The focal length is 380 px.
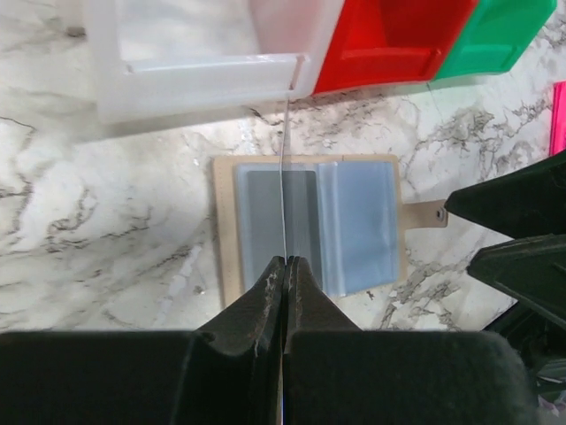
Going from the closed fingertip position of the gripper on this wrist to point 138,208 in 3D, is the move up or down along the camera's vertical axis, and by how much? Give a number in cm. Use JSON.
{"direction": "up", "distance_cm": 2.3}

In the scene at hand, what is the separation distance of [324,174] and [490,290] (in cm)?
24.4

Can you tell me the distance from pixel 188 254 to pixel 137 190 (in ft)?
0.149

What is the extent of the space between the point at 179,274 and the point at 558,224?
0.233m

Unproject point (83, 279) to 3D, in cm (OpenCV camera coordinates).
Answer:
(-10.0, 3.4, 19.8)

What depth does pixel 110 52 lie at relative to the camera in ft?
0.515

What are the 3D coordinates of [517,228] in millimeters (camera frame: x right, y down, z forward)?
(151, 11, 235)

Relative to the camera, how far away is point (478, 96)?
1.249ft

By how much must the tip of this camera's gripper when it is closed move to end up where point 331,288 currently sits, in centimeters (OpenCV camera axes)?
(3.1, 3.3, 11.9)

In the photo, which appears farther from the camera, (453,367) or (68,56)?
(68,56)

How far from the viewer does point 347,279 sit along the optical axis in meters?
0.274

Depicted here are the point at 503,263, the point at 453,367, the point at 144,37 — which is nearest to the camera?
the point at 453,367

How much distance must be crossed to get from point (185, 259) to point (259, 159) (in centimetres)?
7.6

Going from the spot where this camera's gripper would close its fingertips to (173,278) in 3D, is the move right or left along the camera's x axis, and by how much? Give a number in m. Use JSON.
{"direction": "left", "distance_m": 0.064}

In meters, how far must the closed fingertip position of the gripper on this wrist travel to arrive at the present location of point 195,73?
0.103

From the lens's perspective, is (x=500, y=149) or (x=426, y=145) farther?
(x=500, y=149)

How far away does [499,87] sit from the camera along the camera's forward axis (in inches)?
15.85

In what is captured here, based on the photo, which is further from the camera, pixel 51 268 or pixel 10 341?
pixel 51 268

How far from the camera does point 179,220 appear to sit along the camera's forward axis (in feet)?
0.733

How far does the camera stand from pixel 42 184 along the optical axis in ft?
0.626

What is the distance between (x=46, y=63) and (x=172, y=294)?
0.133 m

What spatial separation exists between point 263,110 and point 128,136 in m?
0.086

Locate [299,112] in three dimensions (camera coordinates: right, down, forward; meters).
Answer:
(0.012, -0.070, 0.267)

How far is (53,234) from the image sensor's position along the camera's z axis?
0.631ft

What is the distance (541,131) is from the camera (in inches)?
17.69

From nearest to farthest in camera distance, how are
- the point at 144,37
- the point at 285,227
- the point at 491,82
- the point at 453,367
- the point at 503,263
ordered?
the point at 453,367 < the point at 503,263 < the point at 144,37 < the point at 285,227 < the point at 491,82

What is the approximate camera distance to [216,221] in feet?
0.768
